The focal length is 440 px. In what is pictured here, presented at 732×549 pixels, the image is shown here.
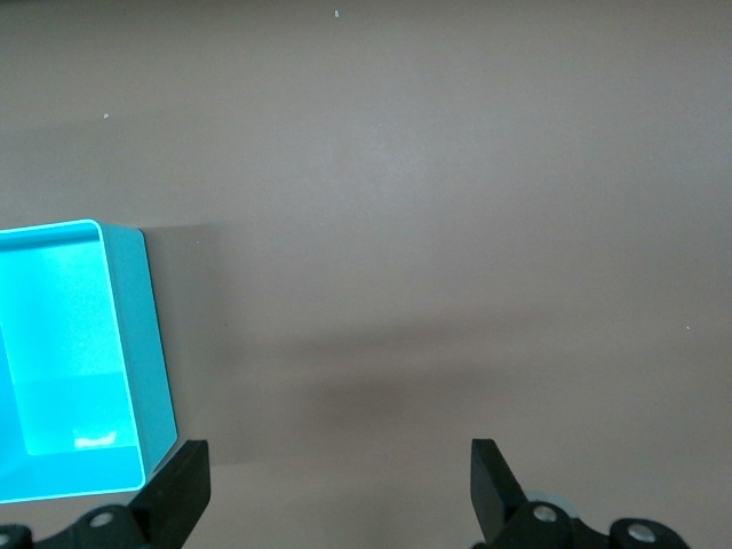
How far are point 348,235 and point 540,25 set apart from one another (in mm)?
350

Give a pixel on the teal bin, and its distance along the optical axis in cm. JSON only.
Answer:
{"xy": [149, 332], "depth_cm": 57.2}

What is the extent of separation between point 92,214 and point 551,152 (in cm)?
60.8

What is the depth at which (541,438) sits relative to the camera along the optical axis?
604mm

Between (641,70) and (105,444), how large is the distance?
2.846 ft

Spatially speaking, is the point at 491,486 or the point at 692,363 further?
the point at 692,363

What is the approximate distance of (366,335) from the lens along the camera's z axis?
59.6 centimetres

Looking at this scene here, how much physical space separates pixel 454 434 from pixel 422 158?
0.372m

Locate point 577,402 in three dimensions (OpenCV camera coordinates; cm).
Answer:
(28.0, 16.6, 59.5)

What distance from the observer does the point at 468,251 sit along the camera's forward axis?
57.7 centimetres

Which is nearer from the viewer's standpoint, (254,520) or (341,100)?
(341,100)

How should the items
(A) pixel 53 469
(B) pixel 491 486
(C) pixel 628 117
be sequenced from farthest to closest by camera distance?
(A) pixel 53 469
(C) pixel 628 117
(B) pixel 491 486

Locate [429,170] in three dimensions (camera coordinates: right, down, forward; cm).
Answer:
(7.7, -13.9, 56.6)

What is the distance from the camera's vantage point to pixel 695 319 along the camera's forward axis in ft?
1.888

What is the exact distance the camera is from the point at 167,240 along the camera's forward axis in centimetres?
59.0

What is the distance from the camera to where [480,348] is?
0.592 metres

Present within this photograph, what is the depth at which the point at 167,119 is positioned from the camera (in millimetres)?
570

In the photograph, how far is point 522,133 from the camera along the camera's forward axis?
1.823ft
